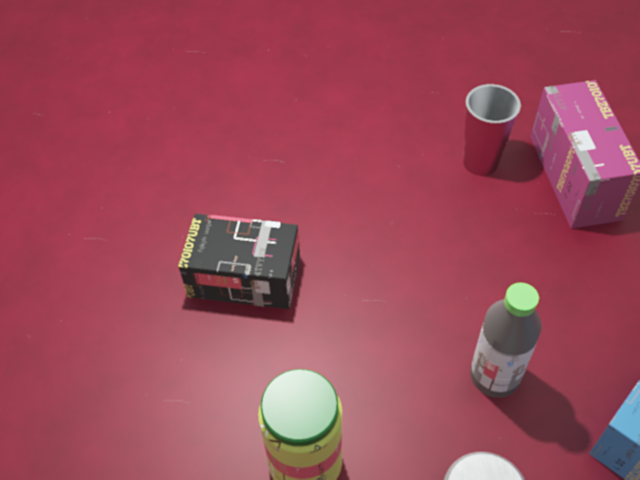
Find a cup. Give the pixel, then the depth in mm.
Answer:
[487,133], 999 mm

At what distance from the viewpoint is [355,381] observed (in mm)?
904

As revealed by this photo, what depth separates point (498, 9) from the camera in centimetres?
127.7

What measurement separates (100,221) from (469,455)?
0.552 metres

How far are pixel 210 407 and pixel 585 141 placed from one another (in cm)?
55.0

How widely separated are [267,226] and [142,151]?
0.271m

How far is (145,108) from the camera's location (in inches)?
45.88

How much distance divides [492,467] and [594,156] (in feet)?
1.309

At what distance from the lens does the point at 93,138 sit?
113.3cm

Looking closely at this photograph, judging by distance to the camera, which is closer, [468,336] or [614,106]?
[468,336]

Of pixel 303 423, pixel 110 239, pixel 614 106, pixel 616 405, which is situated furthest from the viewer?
pixel 614 106

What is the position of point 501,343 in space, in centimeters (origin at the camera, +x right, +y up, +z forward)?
(18.1, -10.3, 79.7)

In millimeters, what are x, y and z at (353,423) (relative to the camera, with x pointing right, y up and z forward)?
(37, -201, 875)

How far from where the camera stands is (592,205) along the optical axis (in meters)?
0.987

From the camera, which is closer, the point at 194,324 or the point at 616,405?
the point at 616,405

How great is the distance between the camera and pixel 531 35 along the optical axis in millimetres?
1239

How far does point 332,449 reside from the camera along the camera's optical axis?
0.754 meters

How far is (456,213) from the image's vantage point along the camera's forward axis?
1.040 meters
